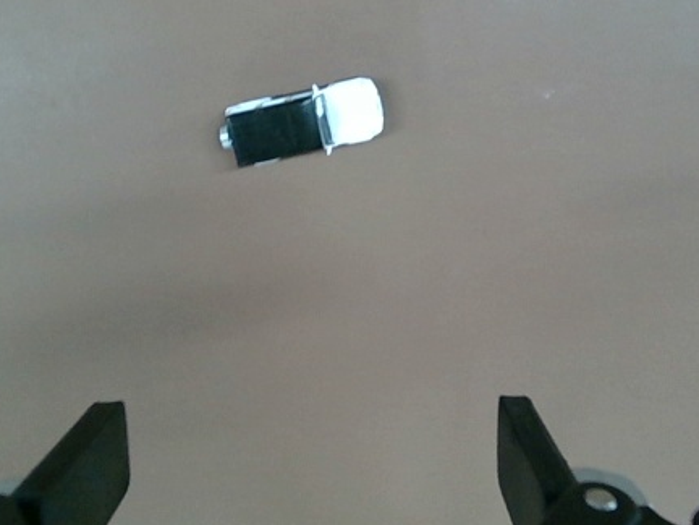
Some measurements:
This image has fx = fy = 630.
How much further along its pointing direction must the tool tip go to reach the level of the little car? Tell me briefly.
The little car is 36.5 cm ahead.

What vertical jog, in the end effector's frame, puts the fingertips in line with the little car? Tell me briefly.
That's 8.0 cm up, gripper frame.

